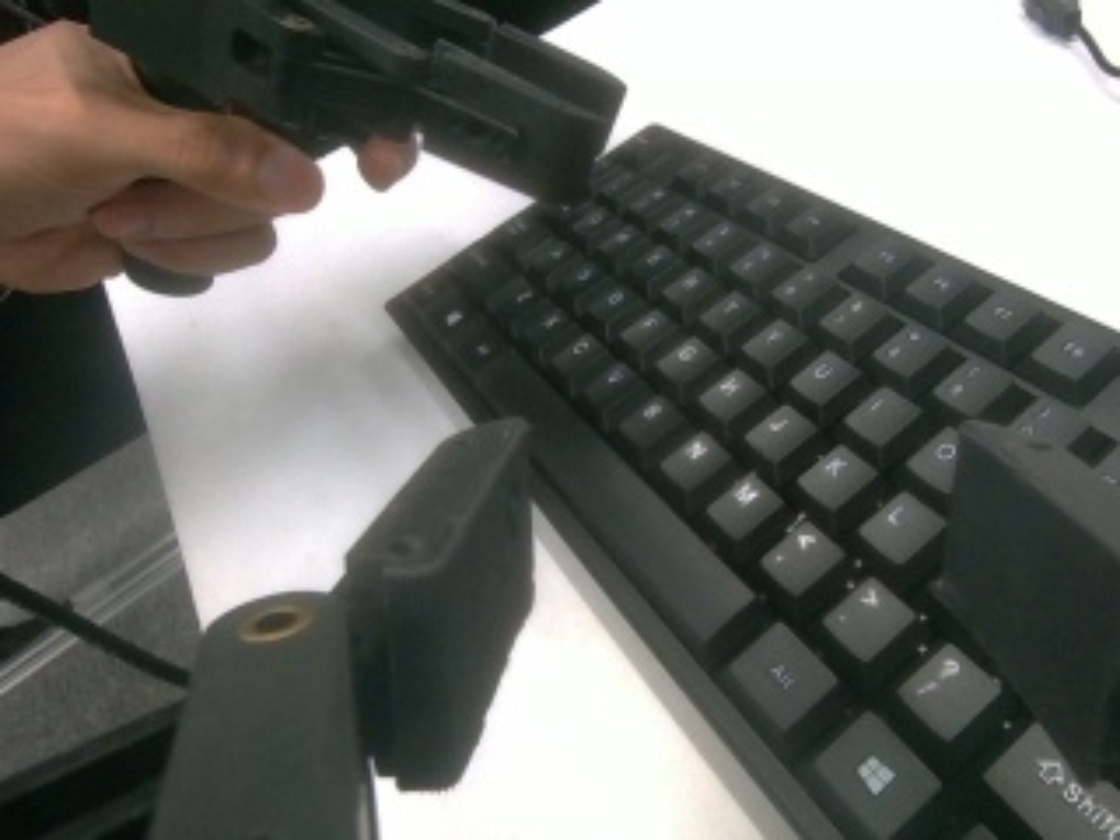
How far is the space bar @ (701,596) located from the keyboard @ (747,355)? Measure in inches. Answer in a sentence.
Measured point to point, the space bar @ (701,596) and the keyboard @ (747,355) are 2.7 inches apart.

width of the space bar? Measure in inches. Answer in a sentence.
A grasp on the space bar requires a jaw opening of about 0.7 inches.

Which of the space bar and the keyboard is at the greater distance from the camera? Answer in a sentence.
Comparing the space bar with the keyboard, the object at greater depth is the keyboard.

